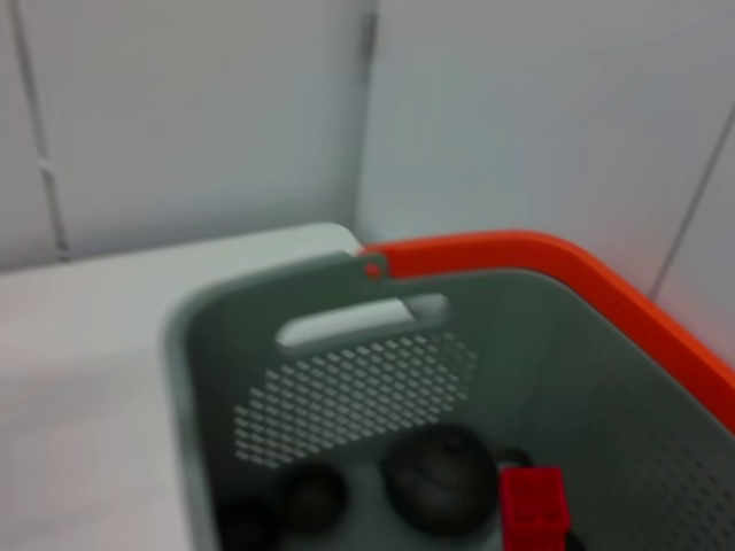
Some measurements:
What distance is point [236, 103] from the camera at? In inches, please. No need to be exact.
26
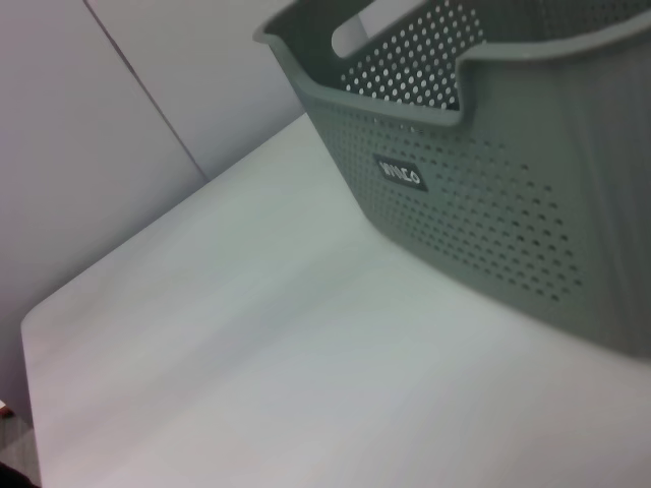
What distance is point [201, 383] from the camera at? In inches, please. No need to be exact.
20
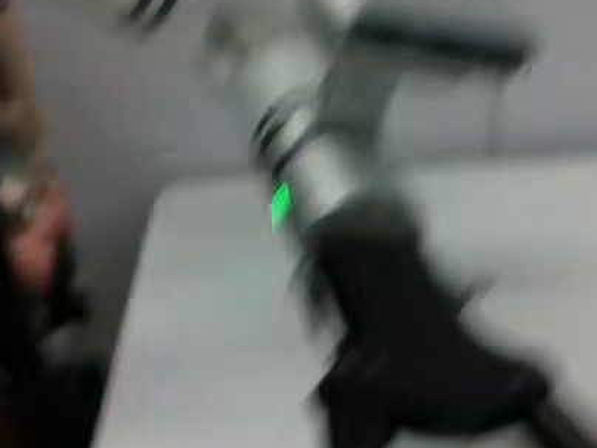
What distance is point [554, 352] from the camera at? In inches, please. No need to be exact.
24
